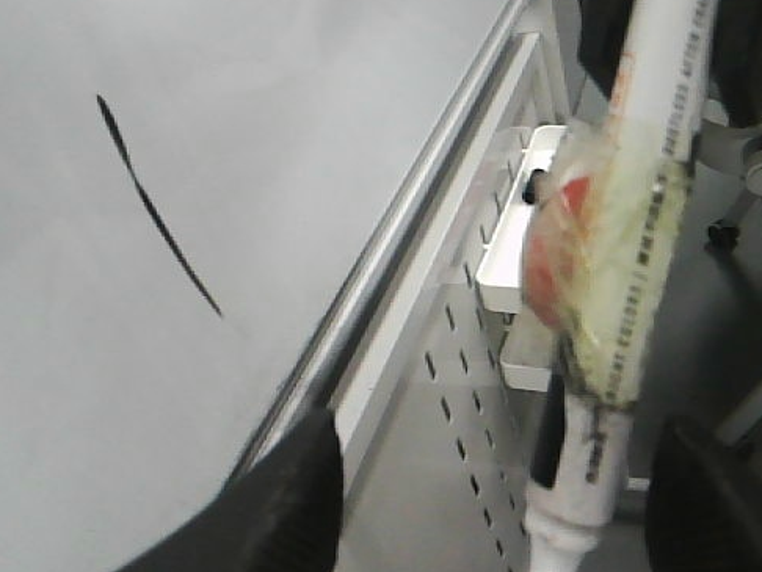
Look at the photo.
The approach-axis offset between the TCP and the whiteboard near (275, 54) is 8.0 in.
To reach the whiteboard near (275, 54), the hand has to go left.
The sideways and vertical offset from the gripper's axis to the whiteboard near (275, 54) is 3.2 in left and 1.5 in up.
